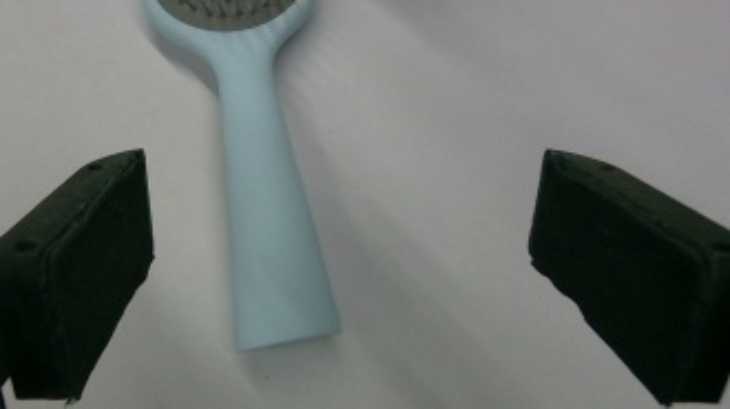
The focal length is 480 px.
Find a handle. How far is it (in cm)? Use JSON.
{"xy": [284, 301], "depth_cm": 14.2}
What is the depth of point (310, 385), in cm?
14.7
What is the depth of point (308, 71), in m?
0.193
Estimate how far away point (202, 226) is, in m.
0.166
